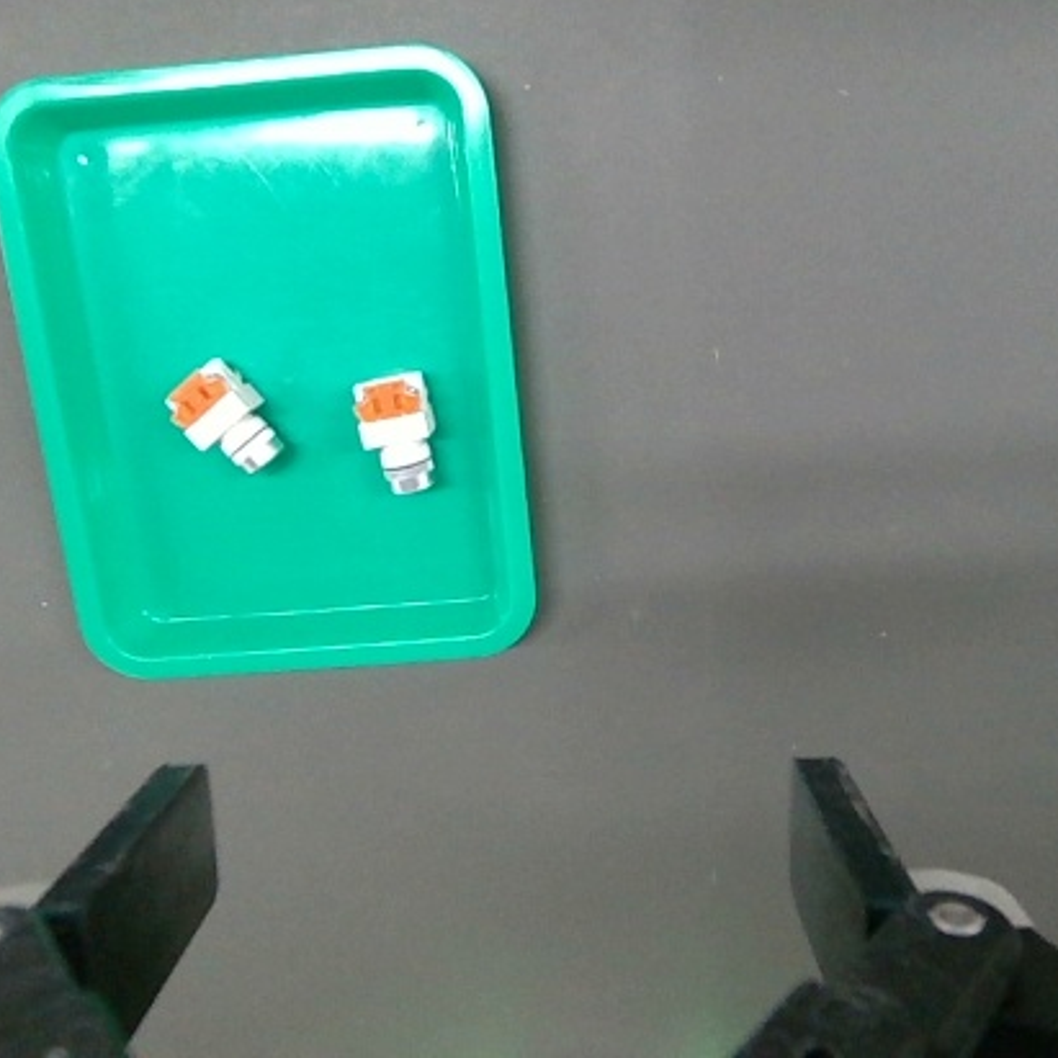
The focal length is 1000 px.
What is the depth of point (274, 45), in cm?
52.9
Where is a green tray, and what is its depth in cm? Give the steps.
Location: (284, 220)
Opposite edges: (231, 64), (288, 669)
Apparent size = √((288 - 231)² + (669 - 64)²) = 608 px
True size ≈ 33.3 cm
Depth = focal length · true size / apparent size = 1000 · 33.3 / 608 = 54.8 cm
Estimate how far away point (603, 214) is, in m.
0.545
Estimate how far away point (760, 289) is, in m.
0.552
